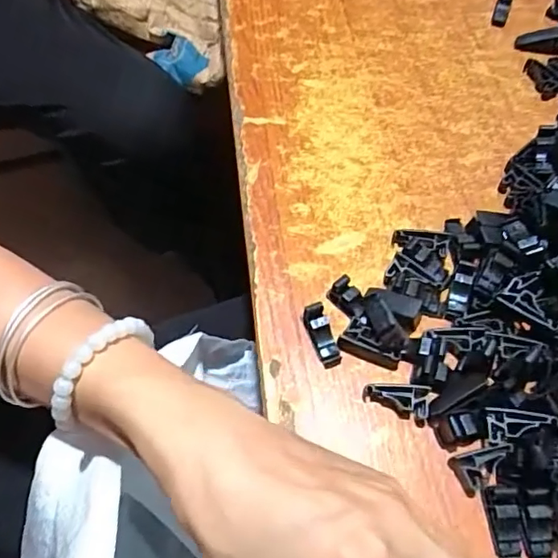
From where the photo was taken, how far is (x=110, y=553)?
0.238m

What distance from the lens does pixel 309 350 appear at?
0.271 m

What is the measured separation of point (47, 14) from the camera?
1.872 feet

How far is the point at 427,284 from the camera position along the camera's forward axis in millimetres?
280

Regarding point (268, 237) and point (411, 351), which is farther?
point (268, 237)

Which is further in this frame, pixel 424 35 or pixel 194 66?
pixel 194 66

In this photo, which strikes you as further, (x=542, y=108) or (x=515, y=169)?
(x=542, y=108)

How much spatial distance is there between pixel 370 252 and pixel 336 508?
0.508ft

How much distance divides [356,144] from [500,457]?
0.197 meters

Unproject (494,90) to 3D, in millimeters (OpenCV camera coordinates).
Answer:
(142, -124, 360)

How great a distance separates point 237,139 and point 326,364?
0.509ft

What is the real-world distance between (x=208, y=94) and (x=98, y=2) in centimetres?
17.6

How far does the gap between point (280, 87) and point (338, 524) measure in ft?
0.922

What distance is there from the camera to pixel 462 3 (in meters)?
0.405

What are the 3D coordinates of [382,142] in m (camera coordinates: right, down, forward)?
(0.064, -0.085, 0.340)

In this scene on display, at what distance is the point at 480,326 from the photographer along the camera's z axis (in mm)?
269

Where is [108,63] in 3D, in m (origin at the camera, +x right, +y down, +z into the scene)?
(-0.180, -0.227, 0.577)

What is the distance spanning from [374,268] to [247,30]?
21.1 centimetres

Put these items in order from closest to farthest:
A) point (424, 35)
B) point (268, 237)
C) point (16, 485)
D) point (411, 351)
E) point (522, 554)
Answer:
point (522, 554) → point (411, 351) → point (268, 237) → point (16, 485) → point (424, 35)

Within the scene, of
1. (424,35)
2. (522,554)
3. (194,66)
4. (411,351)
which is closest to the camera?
(522,554)

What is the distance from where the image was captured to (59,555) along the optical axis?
24.4cm

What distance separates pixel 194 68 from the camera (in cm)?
57.5

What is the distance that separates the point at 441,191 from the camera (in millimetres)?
320
